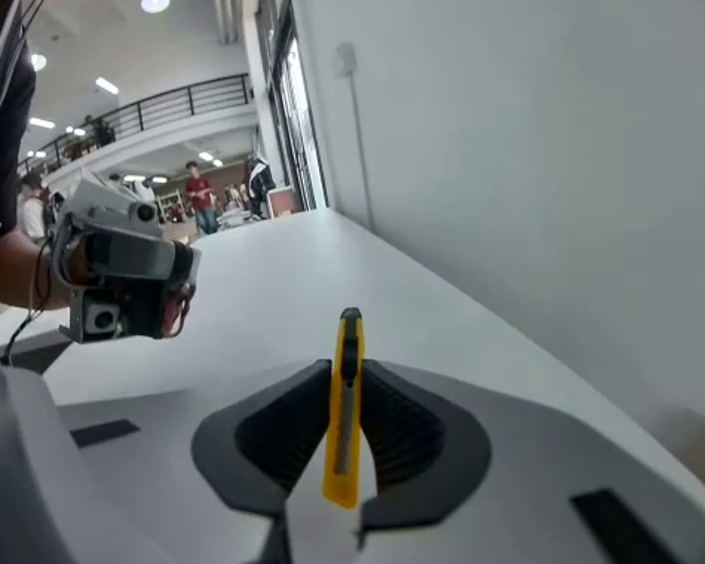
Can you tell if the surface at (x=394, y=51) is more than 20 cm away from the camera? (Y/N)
Y
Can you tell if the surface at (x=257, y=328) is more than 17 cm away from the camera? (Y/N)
Y
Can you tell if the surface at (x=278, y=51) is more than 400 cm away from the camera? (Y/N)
N
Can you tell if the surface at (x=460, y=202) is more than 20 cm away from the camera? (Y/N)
Y
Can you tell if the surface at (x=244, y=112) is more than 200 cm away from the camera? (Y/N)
Y
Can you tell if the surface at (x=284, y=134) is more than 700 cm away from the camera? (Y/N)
N
